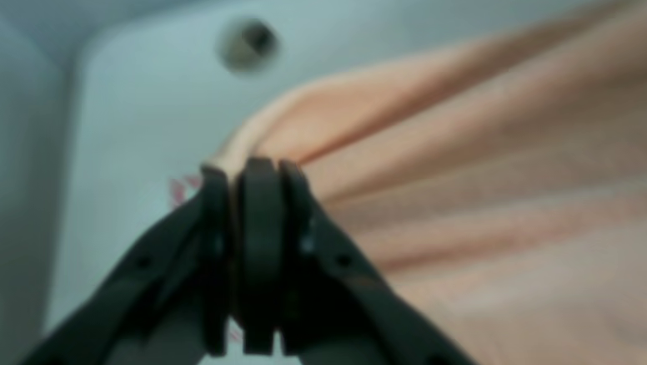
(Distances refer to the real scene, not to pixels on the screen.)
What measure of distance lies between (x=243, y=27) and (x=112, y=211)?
0.266 meters

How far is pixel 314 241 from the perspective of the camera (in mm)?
92

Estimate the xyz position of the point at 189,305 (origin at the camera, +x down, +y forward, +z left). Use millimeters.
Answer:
(24, 86, 27)

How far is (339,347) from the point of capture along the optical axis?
3.18 inches

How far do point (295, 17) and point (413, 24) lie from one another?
0.439ft

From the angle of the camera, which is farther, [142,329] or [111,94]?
[111,94]

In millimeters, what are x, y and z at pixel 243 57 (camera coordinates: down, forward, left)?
(-143, 525, 94)

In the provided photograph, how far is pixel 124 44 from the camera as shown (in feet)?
1.961

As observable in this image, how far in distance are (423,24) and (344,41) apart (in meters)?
0.078

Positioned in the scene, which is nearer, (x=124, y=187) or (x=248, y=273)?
(x=248, y=273)

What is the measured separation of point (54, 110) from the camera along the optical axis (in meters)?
0.633

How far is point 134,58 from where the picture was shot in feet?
1.900

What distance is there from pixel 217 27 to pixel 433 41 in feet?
0.853

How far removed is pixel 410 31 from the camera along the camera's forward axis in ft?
1.574

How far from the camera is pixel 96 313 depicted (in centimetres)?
6.6

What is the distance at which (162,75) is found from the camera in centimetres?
54.9

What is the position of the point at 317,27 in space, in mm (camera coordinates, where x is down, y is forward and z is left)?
(-168, 517, 10)

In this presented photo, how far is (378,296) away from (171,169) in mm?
439

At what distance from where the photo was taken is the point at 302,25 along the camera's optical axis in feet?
1.726

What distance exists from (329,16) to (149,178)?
266 millimetres

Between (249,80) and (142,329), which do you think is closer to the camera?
(142,329)
